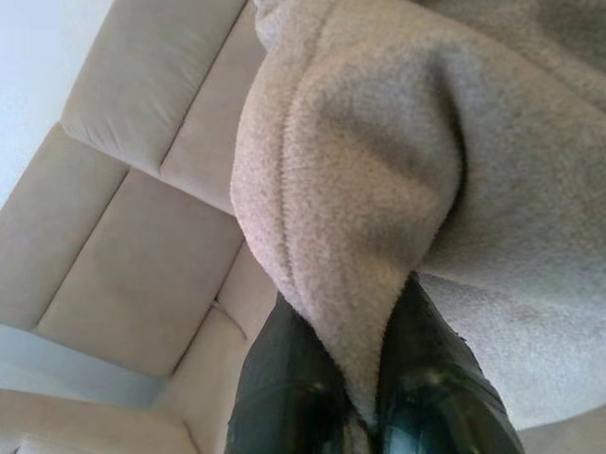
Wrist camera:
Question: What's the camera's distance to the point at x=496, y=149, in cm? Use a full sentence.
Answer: The distance between the lens and the point at x=496, y=149 is 6.4 cm.

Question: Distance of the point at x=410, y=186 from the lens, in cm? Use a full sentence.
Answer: The point at x=410, y=186 sits 6.5 cm from the camera.

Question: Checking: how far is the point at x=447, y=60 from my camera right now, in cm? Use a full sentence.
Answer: In this image, the depth of the point at x=447, y=60 is roughly 6.0 cm.

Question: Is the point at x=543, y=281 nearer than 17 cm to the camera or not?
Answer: yes

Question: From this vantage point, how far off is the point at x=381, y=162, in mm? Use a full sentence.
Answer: In this image, the depth of the point at x=381, y=162 is roughly 63 mm.

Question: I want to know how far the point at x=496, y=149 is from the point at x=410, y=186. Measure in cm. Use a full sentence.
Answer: The actual distance between the point at x=496, y=149 and the point at x=410, y=186 is close to 1.6 cm.

